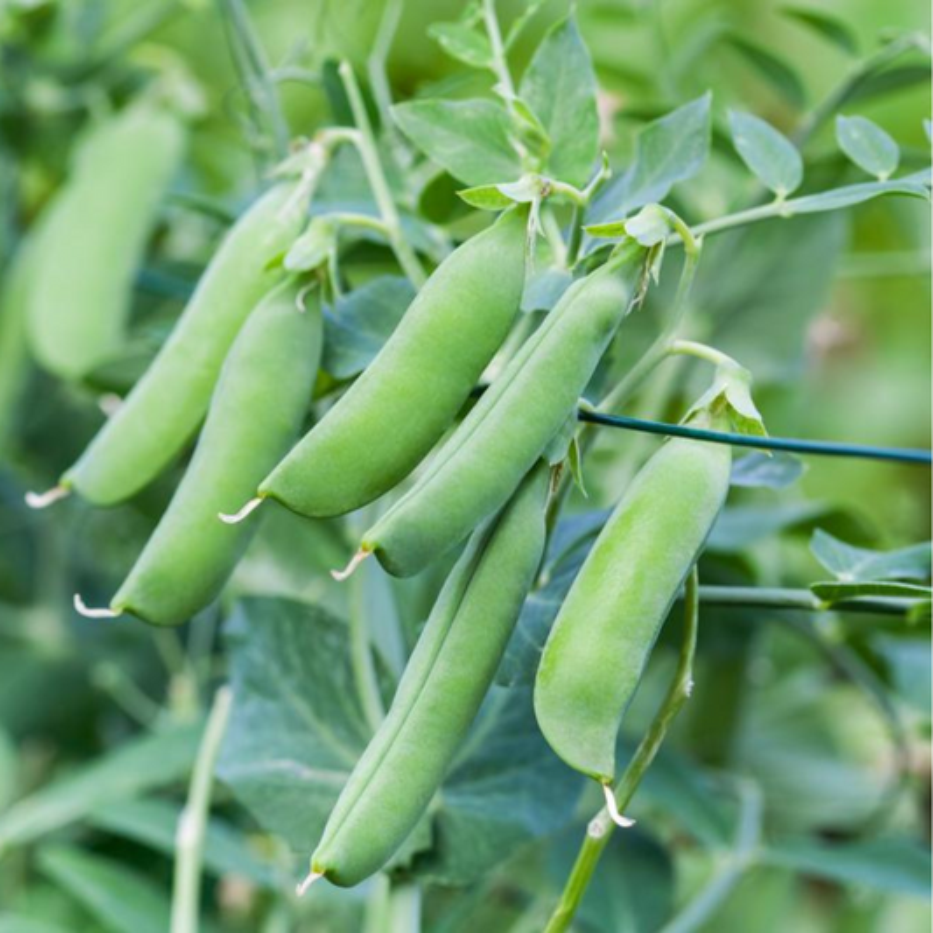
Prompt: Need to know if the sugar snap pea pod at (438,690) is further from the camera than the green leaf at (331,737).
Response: No

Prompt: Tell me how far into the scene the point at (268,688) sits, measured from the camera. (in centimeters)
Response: 42.2cm

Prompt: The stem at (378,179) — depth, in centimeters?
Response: 39.3cm

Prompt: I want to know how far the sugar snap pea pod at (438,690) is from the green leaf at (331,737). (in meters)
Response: 0.092m

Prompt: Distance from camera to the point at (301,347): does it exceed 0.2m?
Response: Yes

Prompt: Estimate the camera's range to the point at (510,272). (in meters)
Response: 0.331m

